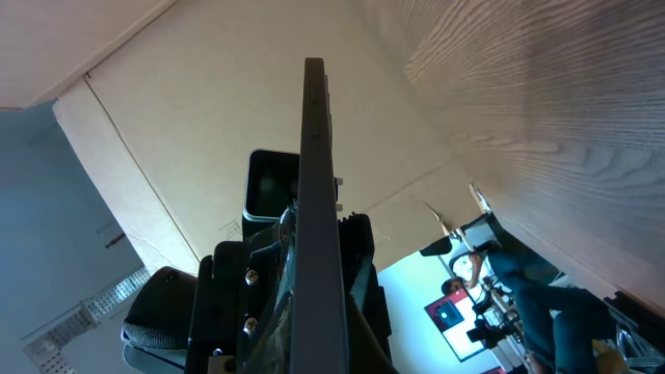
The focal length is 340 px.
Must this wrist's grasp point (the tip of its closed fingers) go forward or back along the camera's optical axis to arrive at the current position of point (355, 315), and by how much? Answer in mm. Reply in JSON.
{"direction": "back", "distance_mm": 19}

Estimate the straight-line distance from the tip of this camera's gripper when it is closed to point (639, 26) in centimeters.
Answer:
20.1

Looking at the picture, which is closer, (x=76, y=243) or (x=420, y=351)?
(x=76, y=243)

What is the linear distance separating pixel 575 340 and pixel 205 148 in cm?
192.7

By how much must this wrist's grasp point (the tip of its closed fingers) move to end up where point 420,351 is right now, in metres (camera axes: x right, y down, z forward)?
(0.965, 1.726, 3.462)

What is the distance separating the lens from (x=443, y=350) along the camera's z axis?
11.612 ft

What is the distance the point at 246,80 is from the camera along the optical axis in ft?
2.40

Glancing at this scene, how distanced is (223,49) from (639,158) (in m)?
0.71

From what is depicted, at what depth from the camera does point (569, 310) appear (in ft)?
5.89

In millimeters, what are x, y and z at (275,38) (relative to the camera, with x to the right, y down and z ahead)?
(-114, -315, 719)

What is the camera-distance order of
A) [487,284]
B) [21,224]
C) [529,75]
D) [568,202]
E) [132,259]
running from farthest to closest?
[487,284] > [132,259] > [21,224] > [568,202] > [529,75]

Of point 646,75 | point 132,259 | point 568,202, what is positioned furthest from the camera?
point 132,259

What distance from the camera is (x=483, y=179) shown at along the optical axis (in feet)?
2.07

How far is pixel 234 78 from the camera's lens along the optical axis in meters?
0.73

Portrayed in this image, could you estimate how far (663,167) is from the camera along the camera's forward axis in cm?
20.2

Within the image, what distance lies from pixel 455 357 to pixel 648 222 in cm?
391.0

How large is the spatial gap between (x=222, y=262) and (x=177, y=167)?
66.3 cm

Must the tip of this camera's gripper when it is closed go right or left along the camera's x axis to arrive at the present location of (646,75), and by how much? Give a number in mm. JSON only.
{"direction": "right", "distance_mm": 166}

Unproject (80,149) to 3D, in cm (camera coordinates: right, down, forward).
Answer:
(-56.5, -8.4, 75.8)

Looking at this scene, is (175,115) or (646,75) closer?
(646,75)

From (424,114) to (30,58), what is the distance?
0.74 metres

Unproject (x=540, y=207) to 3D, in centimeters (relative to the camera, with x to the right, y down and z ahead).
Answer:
(27.5, 2.8, 43.5)

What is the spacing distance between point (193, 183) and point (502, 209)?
649 millimetres

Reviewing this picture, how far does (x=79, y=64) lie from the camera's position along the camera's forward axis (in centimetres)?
65.7

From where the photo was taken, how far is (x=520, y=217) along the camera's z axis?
557mm

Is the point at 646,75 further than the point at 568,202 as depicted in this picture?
No

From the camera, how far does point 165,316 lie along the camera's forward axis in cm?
20.8
